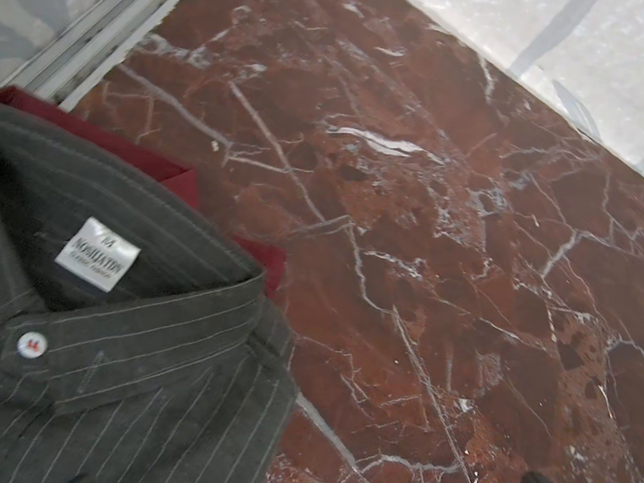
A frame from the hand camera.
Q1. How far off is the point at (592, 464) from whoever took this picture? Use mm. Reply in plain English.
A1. Around 357 millimetres.

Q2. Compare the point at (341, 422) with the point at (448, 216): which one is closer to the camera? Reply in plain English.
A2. Closer: the point at (341, 422)

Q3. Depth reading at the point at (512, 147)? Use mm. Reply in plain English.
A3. Approximately 466 millimetres.

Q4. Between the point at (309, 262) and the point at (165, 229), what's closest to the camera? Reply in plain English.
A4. the point at (165, 229)

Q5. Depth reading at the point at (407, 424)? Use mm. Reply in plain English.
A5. I'd estimate 313 millimetres.

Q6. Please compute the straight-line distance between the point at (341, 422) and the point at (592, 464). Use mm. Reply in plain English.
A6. Estimated: 232 millimetres.

